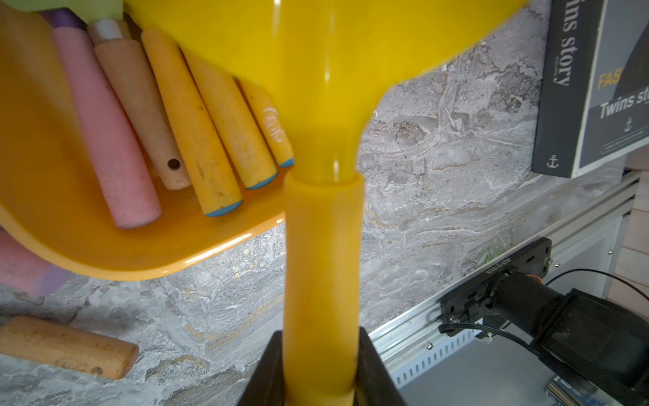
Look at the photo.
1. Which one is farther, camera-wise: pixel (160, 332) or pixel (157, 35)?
Pixel (160, 332)
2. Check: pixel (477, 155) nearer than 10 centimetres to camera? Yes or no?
No
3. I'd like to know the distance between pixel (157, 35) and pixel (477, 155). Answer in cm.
30.0 centimetres
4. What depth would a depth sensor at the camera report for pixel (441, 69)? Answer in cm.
21.7 centimetres
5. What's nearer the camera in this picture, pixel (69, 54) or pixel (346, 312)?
Pixel (346, 312)
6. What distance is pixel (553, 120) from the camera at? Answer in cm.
26.4 centimetres
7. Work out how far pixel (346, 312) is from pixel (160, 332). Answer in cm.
21.6 centimetres
